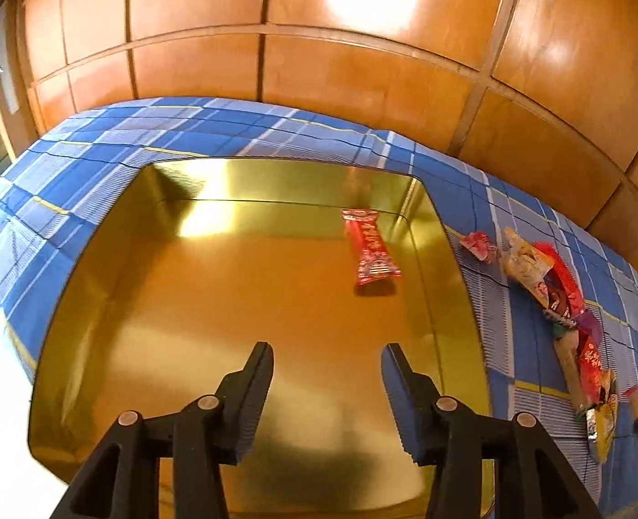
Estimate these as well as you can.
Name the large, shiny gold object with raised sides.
A tray
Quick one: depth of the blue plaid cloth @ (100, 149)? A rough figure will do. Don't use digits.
thirty-five centimetres
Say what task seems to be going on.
Moving small wrapped packets into or out of a tray
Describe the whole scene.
A shiny gold tray sits on a blue plaid cloth, with one small red packet inside it and a pile of colorful packets on the cloth to its right. Two black gripper fingers reach in from the bottom of the view. Behind the cloth is a brown, panelled surface with a glossy finish.
